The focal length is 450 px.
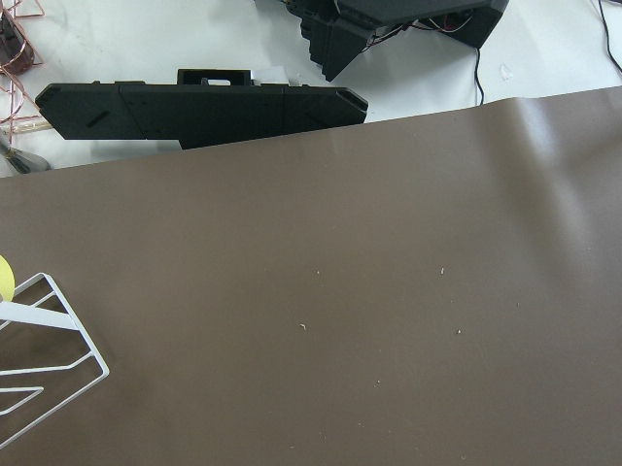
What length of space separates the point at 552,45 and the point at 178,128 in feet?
2.10

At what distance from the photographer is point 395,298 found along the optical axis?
0.52 m

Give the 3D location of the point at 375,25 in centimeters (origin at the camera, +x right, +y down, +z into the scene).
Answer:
(8.4, -27.5, 59.2)

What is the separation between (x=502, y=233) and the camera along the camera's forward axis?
553 mm

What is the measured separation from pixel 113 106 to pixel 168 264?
0.657 feet

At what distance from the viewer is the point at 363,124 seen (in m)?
0.58

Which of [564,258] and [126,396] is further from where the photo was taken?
[564,258]

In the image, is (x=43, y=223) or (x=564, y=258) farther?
(x=564, y=258)

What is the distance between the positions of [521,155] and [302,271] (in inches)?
12.67

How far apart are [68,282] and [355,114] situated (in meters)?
0.39

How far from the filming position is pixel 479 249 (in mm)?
545

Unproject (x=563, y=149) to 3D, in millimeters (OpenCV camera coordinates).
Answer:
(329, -114, 591)

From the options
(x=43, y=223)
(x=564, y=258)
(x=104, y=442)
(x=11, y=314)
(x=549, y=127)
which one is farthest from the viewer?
(x=549, y=127)

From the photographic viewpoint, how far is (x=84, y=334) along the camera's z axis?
0.47 meters

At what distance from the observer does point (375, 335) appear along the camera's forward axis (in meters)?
0.51

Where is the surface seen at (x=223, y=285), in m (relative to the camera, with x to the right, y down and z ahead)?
(-0.099, 0.057, 0.507)

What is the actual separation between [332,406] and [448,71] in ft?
1.81

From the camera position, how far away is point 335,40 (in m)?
0.62

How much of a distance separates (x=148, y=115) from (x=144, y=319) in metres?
0.25

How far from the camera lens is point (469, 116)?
591 mm

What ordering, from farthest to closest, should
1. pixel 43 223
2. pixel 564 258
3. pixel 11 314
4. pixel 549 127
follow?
pixel 549 127, pixel 564 258, pixel 43 223, pixel 11 314

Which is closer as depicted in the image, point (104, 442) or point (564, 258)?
point (104, 442)

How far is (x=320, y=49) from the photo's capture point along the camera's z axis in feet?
2.18
